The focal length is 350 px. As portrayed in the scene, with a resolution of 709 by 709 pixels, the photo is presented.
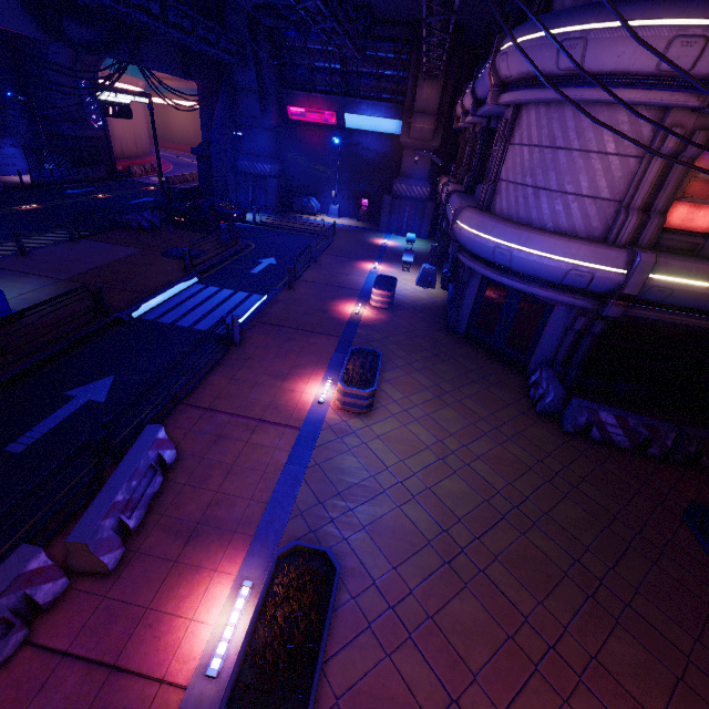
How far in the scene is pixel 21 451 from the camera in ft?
24.9

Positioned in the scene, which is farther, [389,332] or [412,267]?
[412,267]

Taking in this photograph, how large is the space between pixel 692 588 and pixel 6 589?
10980mm

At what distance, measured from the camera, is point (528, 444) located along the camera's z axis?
931 cm

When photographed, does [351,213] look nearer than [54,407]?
No

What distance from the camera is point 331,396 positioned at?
1006 centimetres

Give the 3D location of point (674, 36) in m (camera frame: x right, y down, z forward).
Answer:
(6.23, -6.20, 6.91)

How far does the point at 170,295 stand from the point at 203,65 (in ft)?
70.0

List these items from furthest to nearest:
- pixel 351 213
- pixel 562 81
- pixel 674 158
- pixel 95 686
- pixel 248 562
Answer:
pixel 351 213 > pixel 562 81 > pixel 248 562 > pixel 95 686 > pixel 674 158

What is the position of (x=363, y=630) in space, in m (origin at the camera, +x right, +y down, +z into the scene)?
(0.14, 4.18, 5.37)

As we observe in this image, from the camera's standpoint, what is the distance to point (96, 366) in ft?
33.9

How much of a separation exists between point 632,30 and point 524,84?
841 centimetres

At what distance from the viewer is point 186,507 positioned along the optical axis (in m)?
6.72

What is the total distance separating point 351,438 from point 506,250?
22.7 ft

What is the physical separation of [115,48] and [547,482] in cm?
2717

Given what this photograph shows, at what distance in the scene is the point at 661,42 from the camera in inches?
277

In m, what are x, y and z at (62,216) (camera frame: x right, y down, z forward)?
(-18.81, -8.89, 22.84)

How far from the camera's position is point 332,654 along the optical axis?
508 centimetres

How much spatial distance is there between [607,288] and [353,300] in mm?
9583

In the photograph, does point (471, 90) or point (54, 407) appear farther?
point (471, 90)

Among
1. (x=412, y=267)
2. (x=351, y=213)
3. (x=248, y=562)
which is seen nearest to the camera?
(x=248, y=562)

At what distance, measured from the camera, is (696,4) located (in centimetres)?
670

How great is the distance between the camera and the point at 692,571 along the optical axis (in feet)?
22.4
